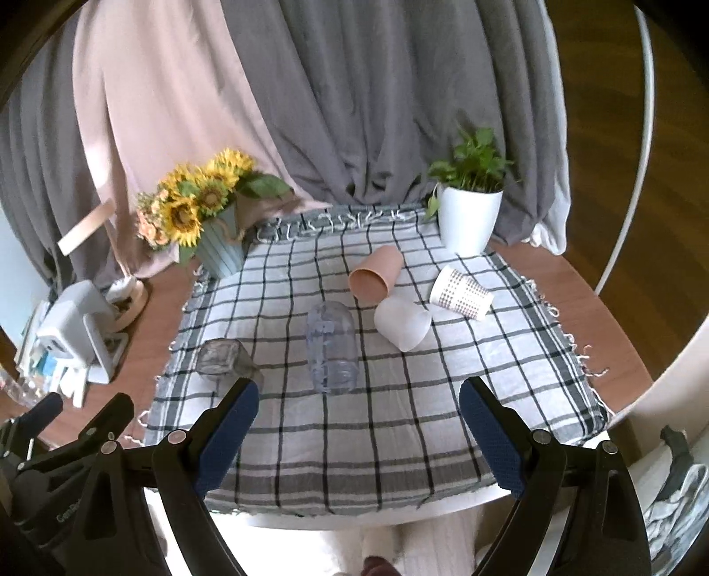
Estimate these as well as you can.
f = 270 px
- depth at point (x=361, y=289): 47 cm
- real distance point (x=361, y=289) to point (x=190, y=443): 42 cm
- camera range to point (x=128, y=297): 51 cm
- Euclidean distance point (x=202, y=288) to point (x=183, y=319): 9 cm
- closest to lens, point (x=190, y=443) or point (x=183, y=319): Point (x=190, y=443)
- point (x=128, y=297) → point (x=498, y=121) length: 95 cm
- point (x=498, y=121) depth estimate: 42 cm
